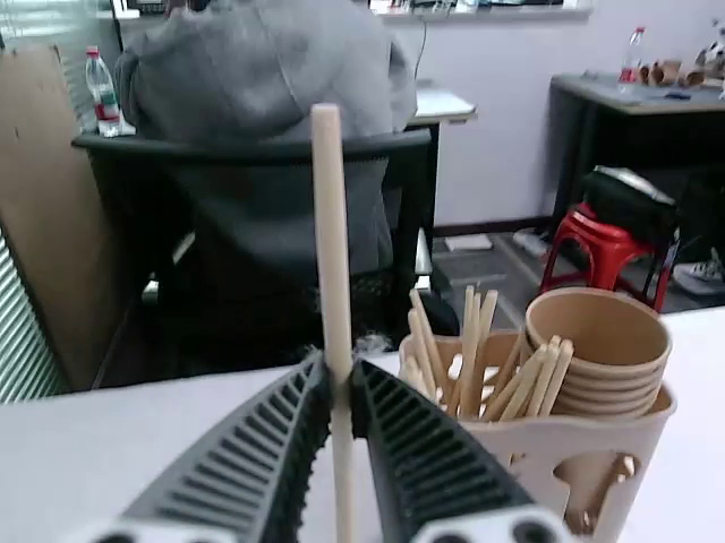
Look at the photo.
The distance between the lens and the spot at pixel (572, 49) is 2.61 m.
Measured from the camera, the spot at pixel (544, 187) sits behind the spot at pixel (631, 224) by 1.21 m.
Relative to the camera, the spot at pixel (79, 342) sits at a depth of 1.38 m.
